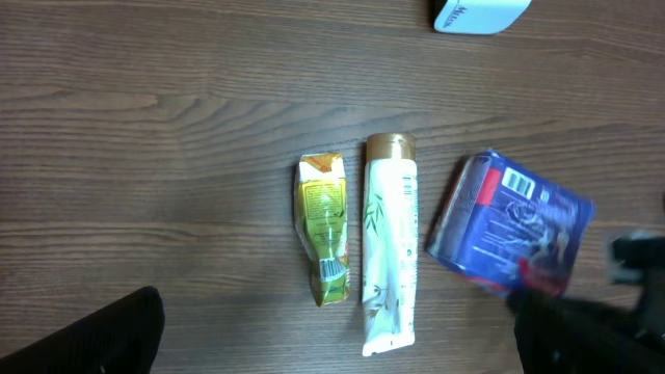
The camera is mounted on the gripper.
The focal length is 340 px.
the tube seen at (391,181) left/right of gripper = Right.
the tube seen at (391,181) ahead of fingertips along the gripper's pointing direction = 20.8cm.
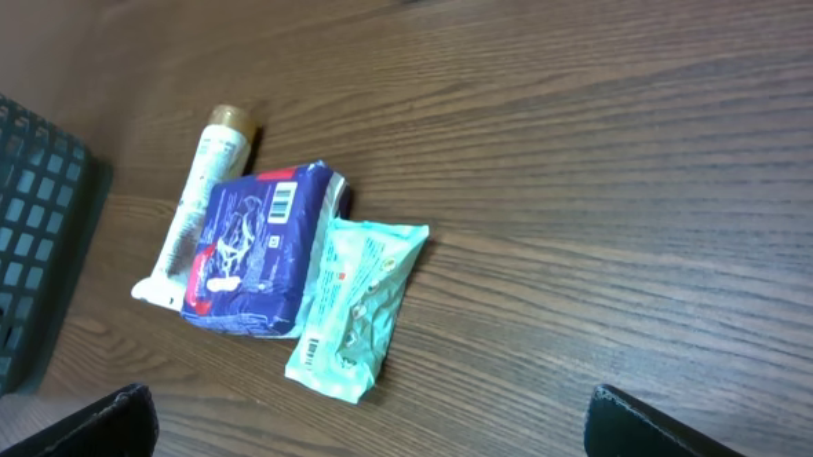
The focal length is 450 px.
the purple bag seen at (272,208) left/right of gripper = Left.
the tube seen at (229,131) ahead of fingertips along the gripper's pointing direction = 35.5cm.
